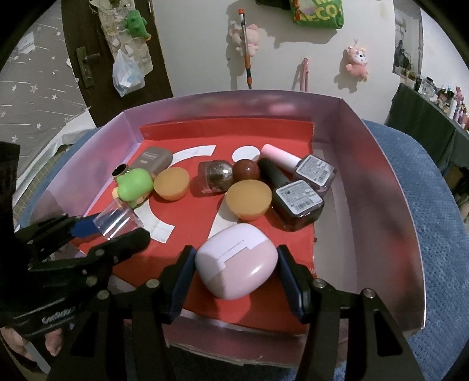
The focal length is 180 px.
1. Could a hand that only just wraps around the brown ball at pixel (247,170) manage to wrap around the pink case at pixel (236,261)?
no
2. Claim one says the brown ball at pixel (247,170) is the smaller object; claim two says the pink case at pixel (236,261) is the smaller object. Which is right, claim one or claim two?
claim one
